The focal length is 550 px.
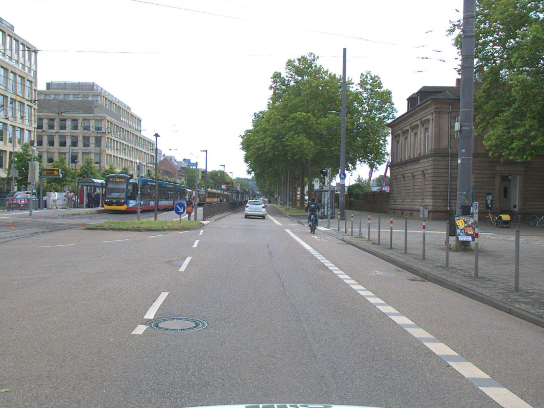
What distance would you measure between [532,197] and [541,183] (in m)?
1.36

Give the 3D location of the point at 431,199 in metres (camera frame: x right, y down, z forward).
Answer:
(13.49, -0.40, 46.66)

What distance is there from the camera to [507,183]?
48159 mm

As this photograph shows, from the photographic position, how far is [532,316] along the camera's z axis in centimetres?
809

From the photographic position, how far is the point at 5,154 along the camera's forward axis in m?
78.0

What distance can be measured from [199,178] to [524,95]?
23.1 m

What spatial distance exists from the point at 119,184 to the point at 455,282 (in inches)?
1627

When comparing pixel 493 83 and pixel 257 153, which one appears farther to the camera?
pixel 257 153

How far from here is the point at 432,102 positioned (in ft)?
152

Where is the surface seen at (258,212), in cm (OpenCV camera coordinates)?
(-107, 64, 4483)

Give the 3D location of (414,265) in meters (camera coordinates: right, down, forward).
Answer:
(3.65, 1.50, 14.16)

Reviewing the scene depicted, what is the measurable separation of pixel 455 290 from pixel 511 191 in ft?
134

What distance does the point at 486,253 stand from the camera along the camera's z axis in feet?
57.4

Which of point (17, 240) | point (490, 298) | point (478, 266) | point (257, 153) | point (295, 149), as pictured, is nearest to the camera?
point (490, 298)

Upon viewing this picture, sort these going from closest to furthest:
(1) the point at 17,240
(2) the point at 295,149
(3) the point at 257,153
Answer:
(1) the point at 17,240
(2) the point at 295,149
(3) the point at 257,153

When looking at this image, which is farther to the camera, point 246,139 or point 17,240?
point 246,139

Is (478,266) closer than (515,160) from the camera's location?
Yes

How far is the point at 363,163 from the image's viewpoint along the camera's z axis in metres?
72.7

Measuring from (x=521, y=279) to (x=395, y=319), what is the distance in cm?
524

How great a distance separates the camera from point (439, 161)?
46546 millimetres

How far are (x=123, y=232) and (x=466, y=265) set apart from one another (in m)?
15.0

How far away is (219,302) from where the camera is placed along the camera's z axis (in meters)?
8.59

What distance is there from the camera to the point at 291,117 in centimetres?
6139
